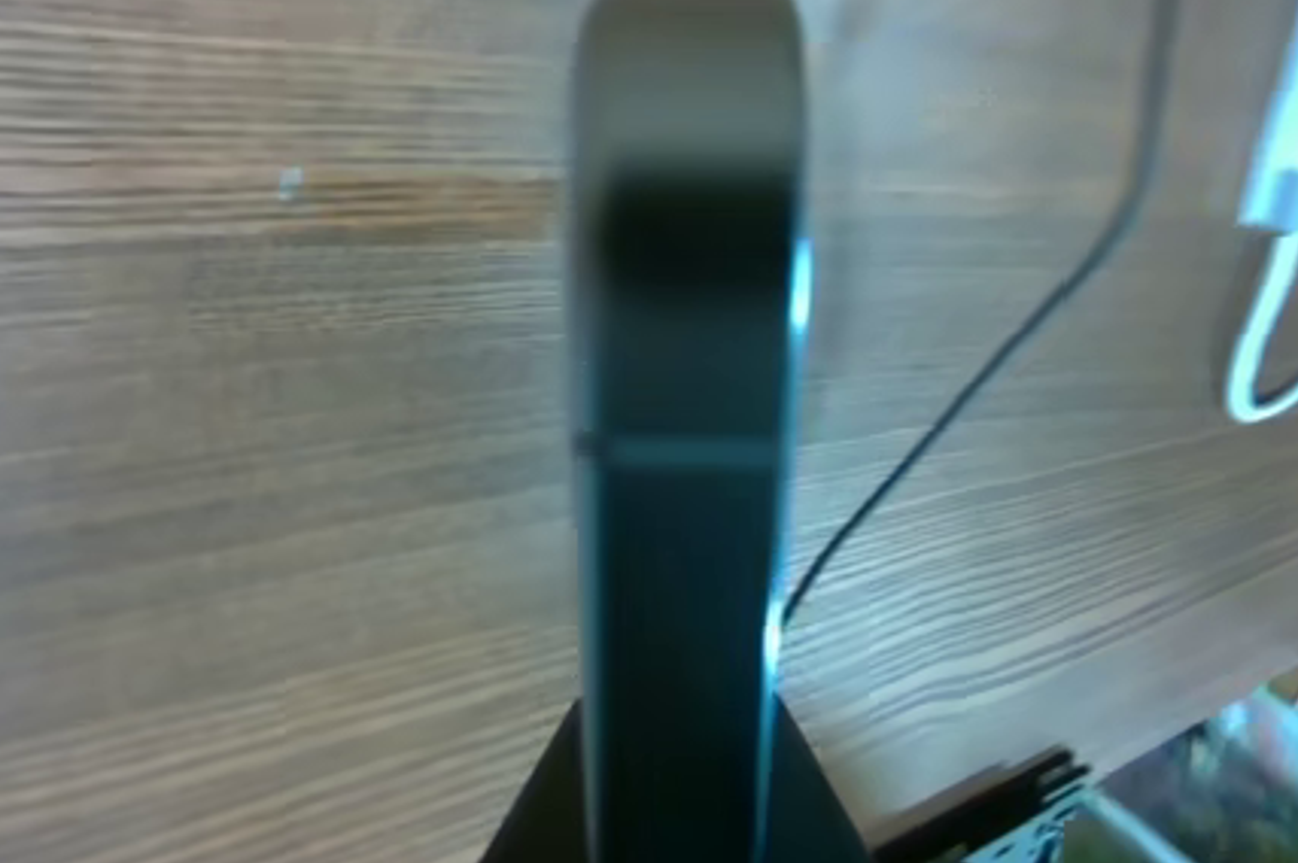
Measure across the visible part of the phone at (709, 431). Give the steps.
Real size ≈ 1.1 cm
Edges: (576, 431), (788, 431)
Size in pixels = 788 - 576 = 212 px
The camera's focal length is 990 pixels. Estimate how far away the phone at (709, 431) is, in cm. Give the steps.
Distance = focal length × real size / size in pixels = 990 × 1.1 / 212 = 5.1 cm
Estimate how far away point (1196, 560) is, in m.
0.59
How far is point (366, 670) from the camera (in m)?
0.28
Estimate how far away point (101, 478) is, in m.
0.22
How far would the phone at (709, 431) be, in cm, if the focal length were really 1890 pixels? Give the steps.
Distance = focal length × real size / size in pixels = 1890 × 1.1 / 212 = 9.8 cm
